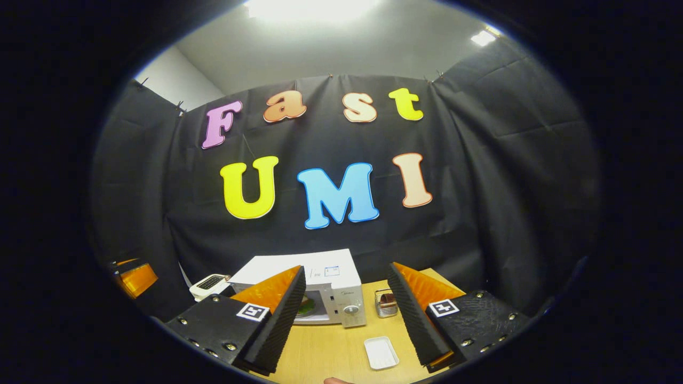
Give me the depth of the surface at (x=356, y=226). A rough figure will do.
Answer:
0.80 metres
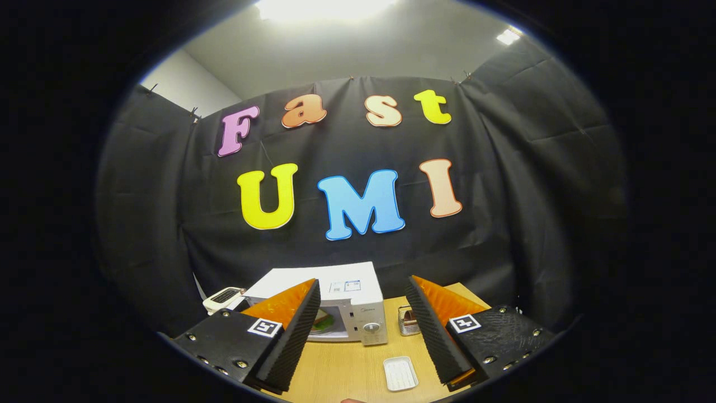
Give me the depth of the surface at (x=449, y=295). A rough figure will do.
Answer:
0.10 metres
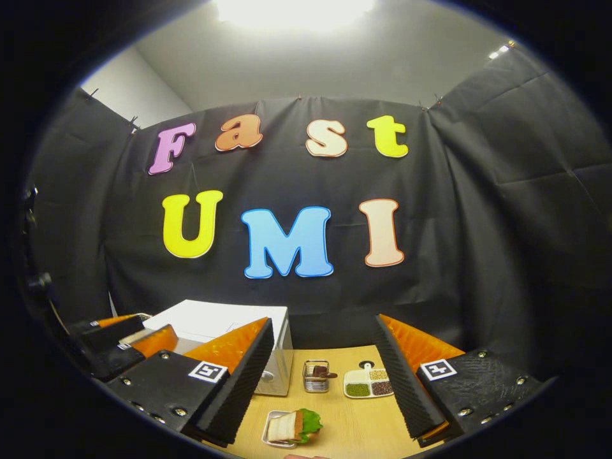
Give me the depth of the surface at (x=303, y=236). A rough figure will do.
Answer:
0.80 metres
